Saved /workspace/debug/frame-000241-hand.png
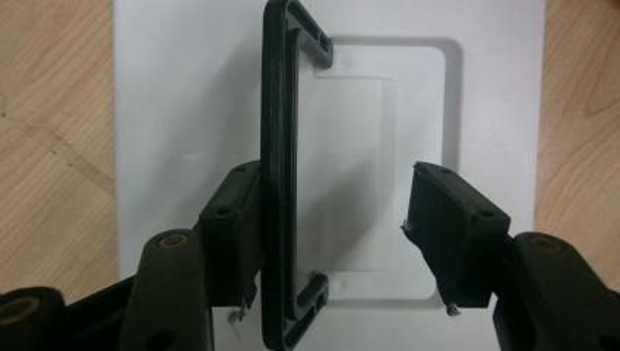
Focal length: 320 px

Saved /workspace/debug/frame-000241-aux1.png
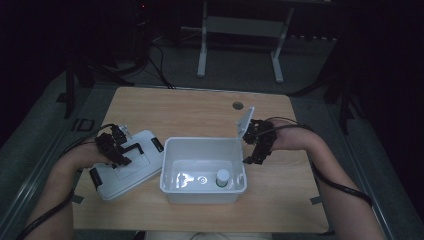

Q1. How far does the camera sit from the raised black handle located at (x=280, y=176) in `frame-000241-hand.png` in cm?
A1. 8.4 cm

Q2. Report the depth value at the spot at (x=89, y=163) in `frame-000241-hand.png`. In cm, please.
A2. 16.0 cm

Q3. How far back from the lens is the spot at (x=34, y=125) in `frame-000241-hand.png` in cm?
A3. 16.0 cm

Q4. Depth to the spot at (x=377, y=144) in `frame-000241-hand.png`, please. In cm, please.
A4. 13.7 cm

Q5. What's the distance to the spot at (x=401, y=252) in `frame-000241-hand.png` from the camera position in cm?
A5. 14.0 cm

